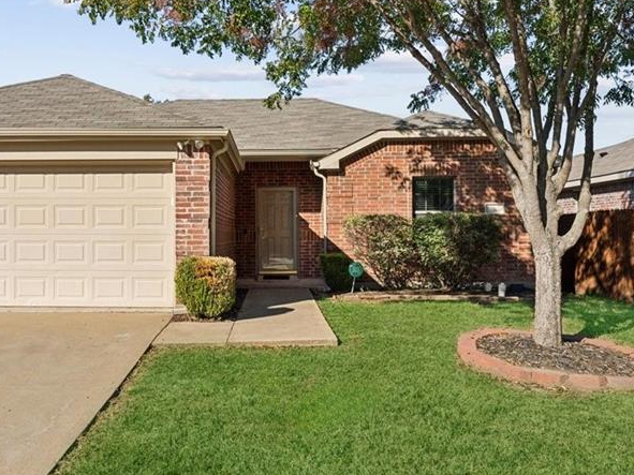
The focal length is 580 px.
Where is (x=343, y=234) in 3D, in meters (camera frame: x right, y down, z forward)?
(0.56, -0.06, 12.96)

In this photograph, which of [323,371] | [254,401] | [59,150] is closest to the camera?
[254,401]

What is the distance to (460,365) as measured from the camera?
6.36 metres

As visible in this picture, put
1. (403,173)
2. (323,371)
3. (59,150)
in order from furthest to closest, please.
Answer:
(403,173) → (59,150) → (323,371)

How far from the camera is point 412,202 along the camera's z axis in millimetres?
13131

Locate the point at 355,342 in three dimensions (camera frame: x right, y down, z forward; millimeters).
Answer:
(461, 1317, 7266)

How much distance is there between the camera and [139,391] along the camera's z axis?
17.0 ft

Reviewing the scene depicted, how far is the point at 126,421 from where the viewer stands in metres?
4.42

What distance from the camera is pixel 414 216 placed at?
43.0 ft

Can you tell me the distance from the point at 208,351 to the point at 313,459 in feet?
10.1

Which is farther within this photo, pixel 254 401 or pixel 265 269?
pixel 265 269

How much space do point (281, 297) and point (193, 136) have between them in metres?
3.62

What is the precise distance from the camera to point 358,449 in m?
4.10

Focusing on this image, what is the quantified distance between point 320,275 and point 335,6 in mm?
7703

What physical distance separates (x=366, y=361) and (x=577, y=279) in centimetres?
866

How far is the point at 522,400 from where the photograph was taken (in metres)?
5.31

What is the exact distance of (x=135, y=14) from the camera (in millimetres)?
7637

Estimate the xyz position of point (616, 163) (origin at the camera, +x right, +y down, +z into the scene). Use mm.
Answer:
(8097, -2008, 16965)

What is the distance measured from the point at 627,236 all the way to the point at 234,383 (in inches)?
363

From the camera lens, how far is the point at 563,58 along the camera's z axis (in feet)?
23.8

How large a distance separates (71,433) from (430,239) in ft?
27.7

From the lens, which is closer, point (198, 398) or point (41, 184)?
point (198, 398)

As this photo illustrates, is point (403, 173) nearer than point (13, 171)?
No
